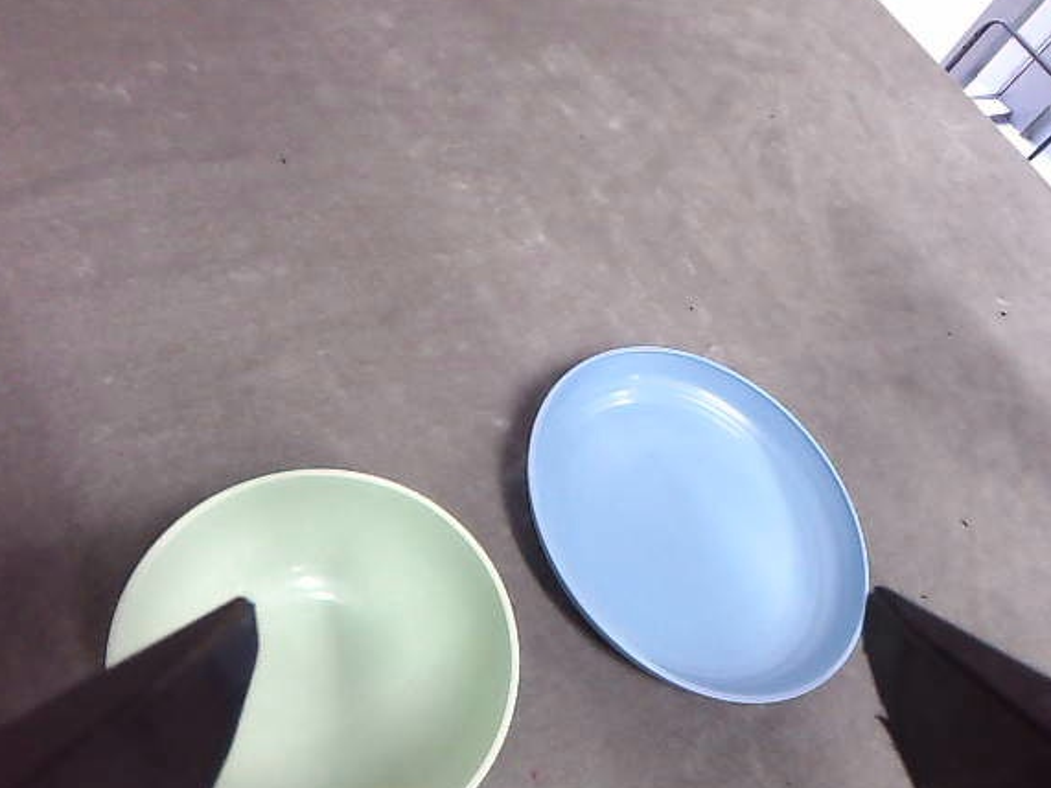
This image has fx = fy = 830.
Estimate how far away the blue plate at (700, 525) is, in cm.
40.7
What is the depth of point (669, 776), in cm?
36.7
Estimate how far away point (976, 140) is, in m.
0.893
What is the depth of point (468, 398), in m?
0.433
